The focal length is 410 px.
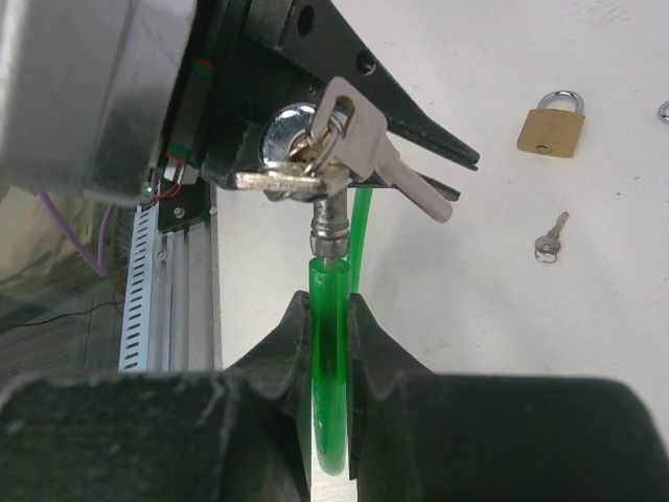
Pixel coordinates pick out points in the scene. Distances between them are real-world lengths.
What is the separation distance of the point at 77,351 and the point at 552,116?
173.6cm

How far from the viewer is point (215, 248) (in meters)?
0.46

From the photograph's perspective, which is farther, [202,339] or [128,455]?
[202,339]

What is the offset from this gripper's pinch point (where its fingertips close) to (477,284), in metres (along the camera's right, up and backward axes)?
(0.119, -0.008, -0.190)

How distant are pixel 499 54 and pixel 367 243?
263 millimetres

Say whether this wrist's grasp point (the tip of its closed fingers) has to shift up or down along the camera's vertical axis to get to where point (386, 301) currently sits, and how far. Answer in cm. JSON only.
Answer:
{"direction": "down", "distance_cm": 2.4}

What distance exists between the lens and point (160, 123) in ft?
0.23

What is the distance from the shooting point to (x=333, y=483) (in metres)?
0.31

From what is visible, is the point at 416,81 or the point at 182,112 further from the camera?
the point at 416,81

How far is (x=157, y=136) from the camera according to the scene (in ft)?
0.23

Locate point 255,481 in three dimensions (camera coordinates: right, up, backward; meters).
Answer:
(-0.010, -0.029, -0.051)

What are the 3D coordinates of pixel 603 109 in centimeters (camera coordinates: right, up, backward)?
(24.8, 13.4, -37.3)

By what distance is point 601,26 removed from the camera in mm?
416

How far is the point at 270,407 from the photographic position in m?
0.05

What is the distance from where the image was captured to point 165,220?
498mm

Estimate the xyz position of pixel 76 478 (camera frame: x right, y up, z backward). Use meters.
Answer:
(-0.019, -0.017, -0.030)

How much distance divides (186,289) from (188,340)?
2.39 inches

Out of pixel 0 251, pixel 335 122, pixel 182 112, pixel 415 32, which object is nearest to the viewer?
pixel 335 122

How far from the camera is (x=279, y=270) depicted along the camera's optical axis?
16.27 inches

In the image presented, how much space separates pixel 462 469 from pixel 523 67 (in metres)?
0.49

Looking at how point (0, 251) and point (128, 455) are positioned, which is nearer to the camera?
point (128, 455)

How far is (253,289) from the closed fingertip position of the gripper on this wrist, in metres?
0.28

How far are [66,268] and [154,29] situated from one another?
91.7cm

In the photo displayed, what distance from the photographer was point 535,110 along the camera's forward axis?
14.90 inches

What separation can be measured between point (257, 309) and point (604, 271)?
30.1cm

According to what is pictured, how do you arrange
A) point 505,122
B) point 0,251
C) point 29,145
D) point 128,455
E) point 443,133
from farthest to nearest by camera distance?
point 0,251, point 505,122, point 443,133, point 29,145, point 128,455

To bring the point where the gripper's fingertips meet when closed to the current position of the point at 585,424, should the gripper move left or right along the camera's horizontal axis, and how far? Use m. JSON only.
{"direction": "right", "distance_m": 0.022}
